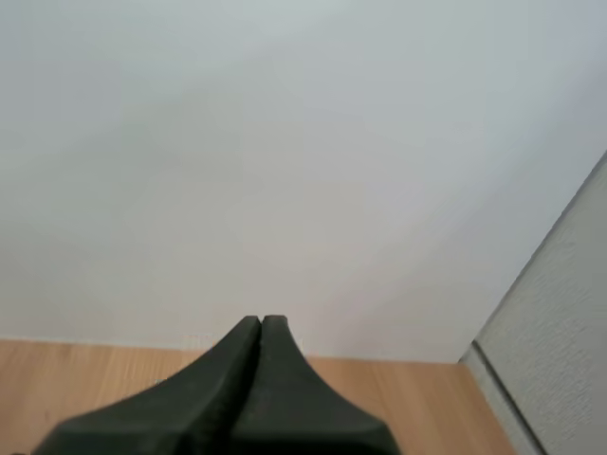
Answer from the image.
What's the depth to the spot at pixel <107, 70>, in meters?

The camera is separated from the spot at pixel <107, 70> by 0.277m.

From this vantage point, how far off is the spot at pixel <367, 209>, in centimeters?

The spot at pixel <367, 209> is at a depth of 37.9cm.

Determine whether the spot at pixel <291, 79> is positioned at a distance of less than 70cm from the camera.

yes

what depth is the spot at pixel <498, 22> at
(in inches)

The spot at pixel <498, 22> sits 11.4in from the camera.

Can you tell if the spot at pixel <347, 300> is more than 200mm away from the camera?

yes

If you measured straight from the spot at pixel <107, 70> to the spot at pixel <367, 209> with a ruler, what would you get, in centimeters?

Straight-line distance, the spot at pixel <107, 70> to the spot at pixel <367, 209>: 25.7cm.

